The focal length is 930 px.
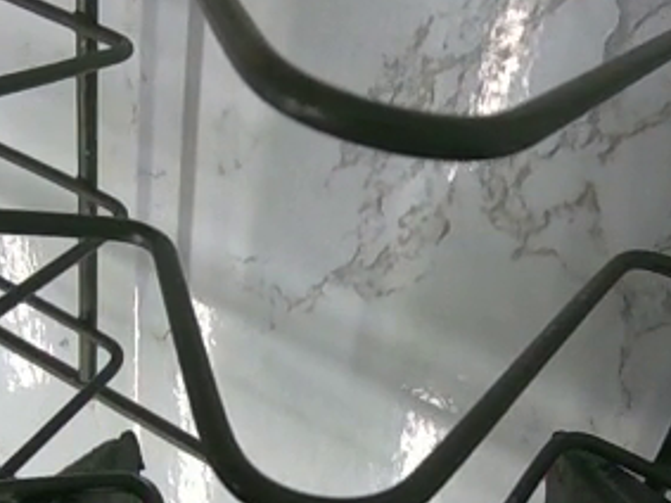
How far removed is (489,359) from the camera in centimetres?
16.3

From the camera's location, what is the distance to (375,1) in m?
0.15

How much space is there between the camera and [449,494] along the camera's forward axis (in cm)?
18.0

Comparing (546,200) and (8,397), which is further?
(8,397)

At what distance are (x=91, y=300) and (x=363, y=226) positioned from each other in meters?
0.08

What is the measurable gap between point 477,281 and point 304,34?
50mm

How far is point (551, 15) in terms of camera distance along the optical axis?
135mm

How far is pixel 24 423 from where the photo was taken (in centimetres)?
25.2

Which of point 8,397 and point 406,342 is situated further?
point 8,397

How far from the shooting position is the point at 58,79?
0.18 metres

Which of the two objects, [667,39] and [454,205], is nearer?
[667,39]

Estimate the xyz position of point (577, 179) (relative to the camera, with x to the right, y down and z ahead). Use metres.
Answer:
(0.037, -0.011, 0.142)

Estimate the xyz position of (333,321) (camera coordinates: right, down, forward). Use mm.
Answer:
(0, 14, 179)

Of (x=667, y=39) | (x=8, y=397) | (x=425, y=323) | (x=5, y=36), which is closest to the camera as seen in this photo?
(x=667, y=39)

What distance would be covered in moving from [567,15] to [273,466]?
11.7 cm

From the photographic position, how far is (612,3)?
5.12 inches

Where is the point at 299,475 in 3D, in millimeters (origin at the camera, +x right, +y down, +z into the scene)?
(-8, 49, 201)

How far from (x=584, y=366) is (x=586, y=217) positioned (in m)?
0.03

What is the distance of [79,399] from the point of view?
0.23 metres

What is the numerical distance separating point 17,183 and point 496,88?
0.395 ft

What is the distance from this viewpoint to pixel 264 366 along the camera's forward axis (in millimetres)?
194

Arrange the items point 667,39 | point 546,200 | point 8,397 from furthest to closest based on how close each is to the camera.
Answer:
point 8,397 > point 546,200 > point 667,39

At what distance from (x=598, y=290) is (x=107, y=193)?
106mm
